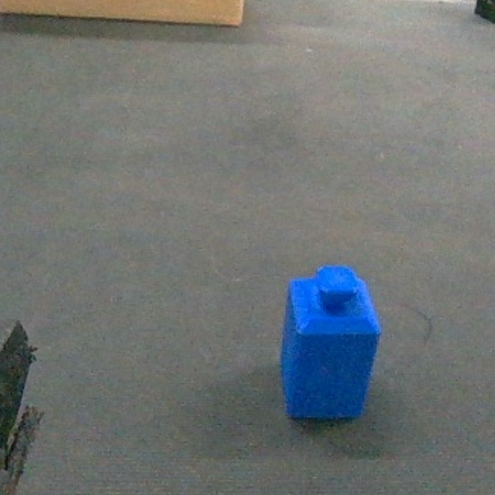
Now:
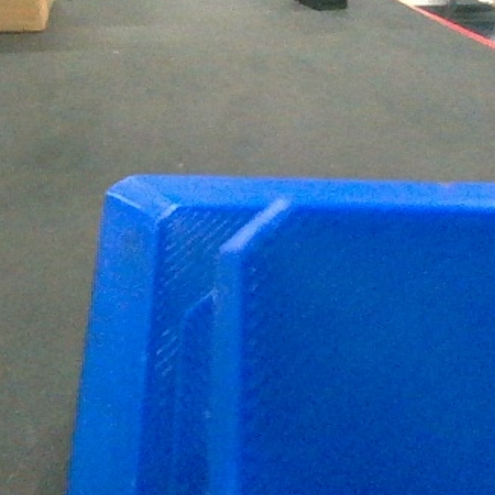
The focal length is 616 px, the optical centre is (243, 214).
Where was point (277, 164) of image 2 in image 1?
[473, 165]
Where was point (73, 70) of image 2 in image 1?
[272, 63]
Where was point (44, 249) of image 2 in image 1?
[269, 211]
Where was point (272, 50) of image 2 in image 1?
[458, 60]
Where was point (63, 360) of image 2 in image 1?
hidden
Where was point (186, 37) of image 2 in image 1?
[372, 41]
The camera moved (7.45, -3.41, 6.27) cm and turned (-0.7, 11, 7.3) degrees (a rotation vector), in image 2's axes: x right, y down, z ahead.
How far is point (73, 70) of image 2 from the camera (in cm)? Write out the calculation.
Same point in image 1: (272, 63)
Lens distortion: small
Corrected for the turn = (272, 63) rotated by (0.7, -11, -7.3) degrees = (133, 58)
Shift in x = 133 − 73 = 60 px
Pixels from centre = 133 − 243 = -110 px
Depth = (focal length × move right − pixels from centre × move ahead) / shift = (616 × 7.45 − (-110) × 6.27) / 60 = (4589.2 − (-689.7)) / 60 = 5278.9 / 60 = 88.0 cm
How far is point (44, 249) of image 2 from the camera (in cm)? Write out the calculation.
Same point in image 1: (269, 211)
Lens distortion: small
Corrected for the turn = (269, 211) rotated by (0.7, -11, -7.3) degrees = (149, 208)
Shift in x = 149 − 44 = 105 px
Pixels from centre = 149 − 243 = -94 px
Depth = (focal length × move right − pixels from centre × move ahead) / shift = (616 × 7.45 − (-94) × 6.27) / 105 = (4589.2 − (-589.38)) / 105 = 5178.58 / 105 = 49.3 cm
